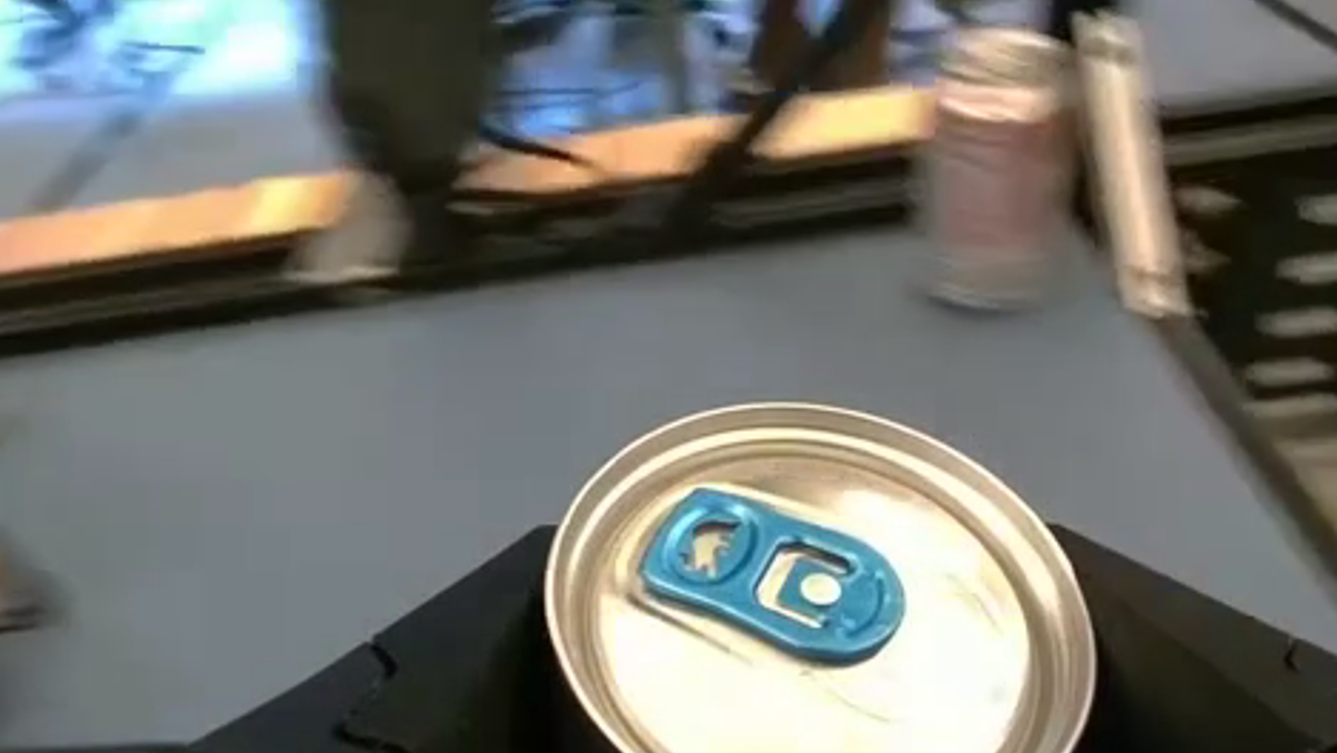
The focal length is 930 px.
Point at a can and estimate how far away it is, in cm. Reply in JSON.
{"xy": [825, 637], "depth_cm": 8.3}
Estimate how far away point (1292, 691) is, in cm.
6.5
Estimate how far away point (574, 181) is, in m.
0.586
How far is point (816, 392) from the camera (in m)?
0.447
